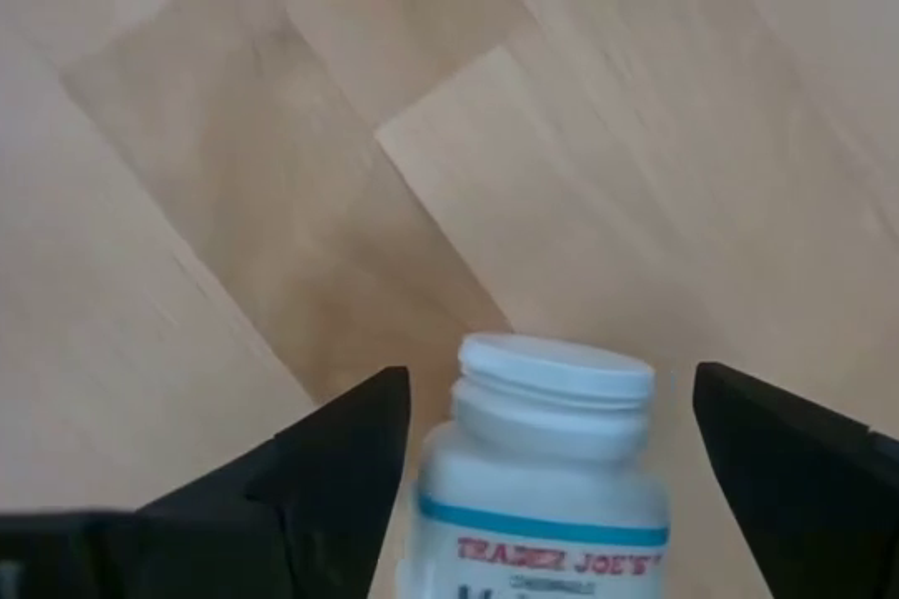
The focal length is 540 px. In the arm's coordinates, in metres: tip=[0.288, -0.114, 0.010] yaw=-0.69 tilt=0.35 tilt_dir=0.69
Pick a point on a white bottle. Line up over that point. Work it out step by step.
White bottle: at (545, 483)
Going straight down, the gripper lands at: (562, 391)
Offset right in the image: about -0.006 m
Offset up in the image: about -0.013 m
Image right, in the arm's axes = (cos(yaw), sin(yaw)) = (cos(-0.69), sin(-0.69)) = (0.771, -0.637)
Image up, in the arm's axes = (-sin(yaw), cos(yaw)) = (0.637, 0.771)
Move = offset right * image right + offset up * image up = -0.006 * (0.771, -0.637) + (-0.013) * (0.637, 0.771) = (-0.013, -0.006) m
New position = tip + move = (0.288, -0.114) + (-0.013, -0.006) = (0.275, -0.120) m
Length of the move = sqrt((-0.013)^2 + (-0.006)^2) = 0.014 m
Lined up already (within 0.02 m)? 0.014 < 0.02, so yes
